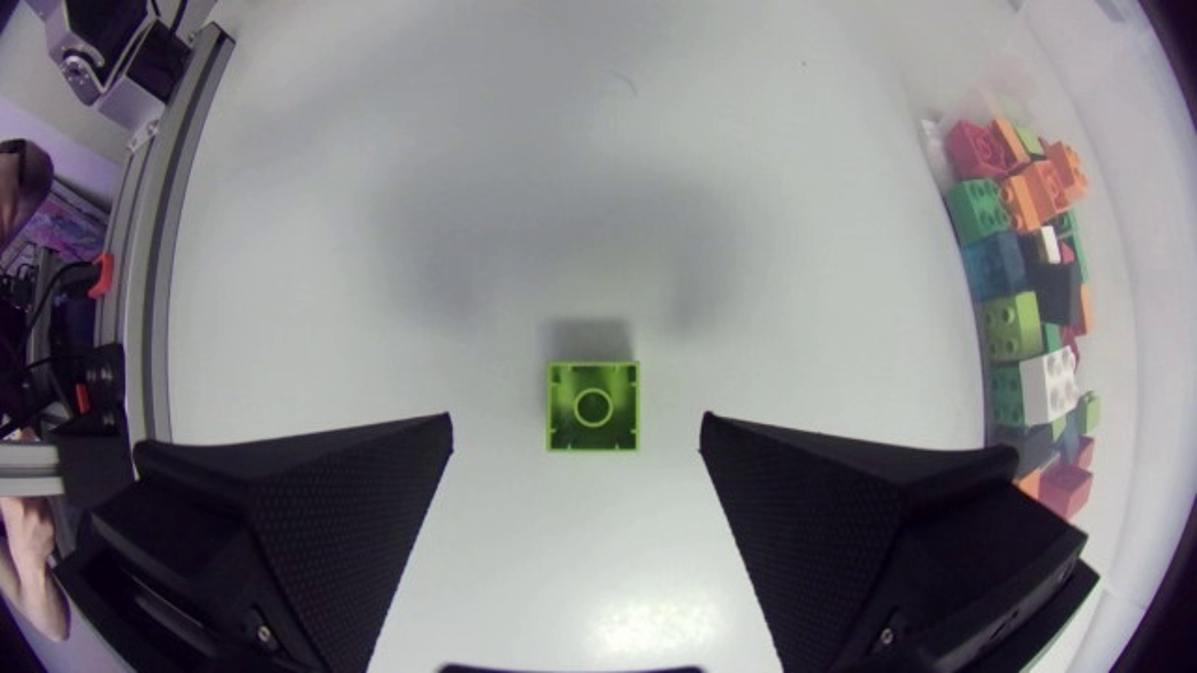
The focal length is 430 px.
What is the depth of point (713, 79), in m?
0.182
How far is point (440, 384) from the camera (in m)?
0.167
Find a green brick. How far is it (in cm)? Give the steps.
Pixel: (591, 386)
Edges: (548, 405), (636, 405)
Apparent size = 636 - 548 = 88 px
Physical size ≈ 3.1 cm
Distance from the camera = focal length * physical size / apparent size = 430 * 3.1 / 88 = 15.1 cm
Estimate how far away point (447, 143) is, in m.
0.184
